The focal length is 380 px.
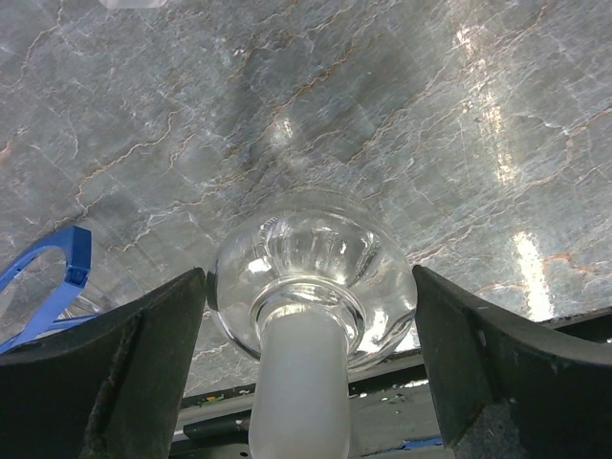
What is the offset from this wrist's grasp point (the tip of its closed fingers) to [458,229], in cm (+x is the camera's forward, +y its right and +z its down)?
(2.1, 6.9, -1.9)

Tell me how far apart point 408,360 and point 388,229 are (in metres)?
0.095

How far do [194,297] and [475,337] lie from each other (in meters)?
0.095

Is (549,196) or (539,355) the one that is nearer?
(539,355)

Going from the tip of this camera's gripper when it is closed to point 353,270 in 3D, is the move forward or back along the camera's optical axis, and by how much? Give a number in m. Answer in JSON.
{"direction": "back", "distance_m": 0.020}

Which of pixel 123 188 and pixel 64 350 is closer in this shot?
pixel 64 350

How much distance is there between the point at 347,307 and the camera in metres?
0.127

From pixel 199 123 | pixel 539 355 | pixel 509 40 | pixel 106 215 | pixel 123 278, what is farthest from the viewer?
pixel 123 278

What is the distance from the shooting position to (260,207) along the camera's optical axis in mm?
172

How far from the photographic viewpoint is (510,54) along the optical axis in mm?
131

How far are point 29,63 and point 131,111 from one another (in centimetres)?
4.2

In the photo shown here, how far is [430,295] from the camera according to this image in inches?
4.94

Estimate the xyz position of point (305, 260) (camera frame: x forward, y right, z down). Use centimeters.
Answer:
(12.8, -0.2, 1.0)

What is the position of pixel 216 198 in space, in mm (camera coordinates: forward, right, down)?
(172, -43, -15)

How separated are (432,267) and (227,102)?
120 mm

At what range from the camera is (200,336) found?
22.2cm

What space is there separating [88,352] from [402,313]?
9.9 centimetres

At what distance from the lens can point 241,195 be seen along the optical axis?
170mm

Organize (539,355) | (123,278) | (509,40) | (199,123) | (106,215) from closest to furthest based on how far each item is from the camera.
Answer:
1. (539,355)
2. (509,40)
3. (199,123)
4. (106,215)
5. (123,278)

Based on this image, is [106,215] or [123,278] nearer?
[106,215]

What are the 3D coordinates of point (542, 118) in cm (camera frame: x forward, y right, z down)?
(14.2, 8.8, -4.3)

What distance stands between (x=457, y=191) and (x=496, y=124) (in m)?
0.031

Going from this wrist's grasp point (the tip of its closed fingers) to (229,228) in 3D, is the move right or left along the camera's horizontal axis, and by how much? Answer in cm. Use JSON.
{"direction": "left", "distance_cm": 3.7}

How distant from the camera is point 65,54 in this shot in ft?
0.473

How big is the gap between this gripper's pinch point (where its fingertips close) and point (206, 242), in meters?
0.064

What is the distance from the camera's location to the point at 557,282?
18.1 cm

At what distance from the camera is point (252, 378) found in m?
0.239
